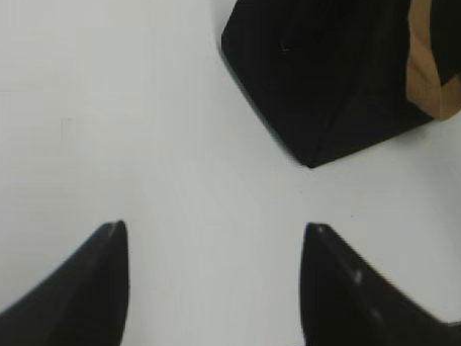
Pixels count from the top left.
Aligning with the bag at pixel (379, 16). Lateral correction? Vertical correction?
[a] left 9.5 cm, up 3.2 cm
[b] right 9.5 cm, up 3.2 cm
[c] right 9.5 cm, down 3.2 cm
[d] left 9.5 cm, down 3.2 cm
b

How much does the wrist need to advance for the fingertips to be even with the bag at pixel (379, 16)?
[a] 9.5 cm
[b] 18.9 cm
b

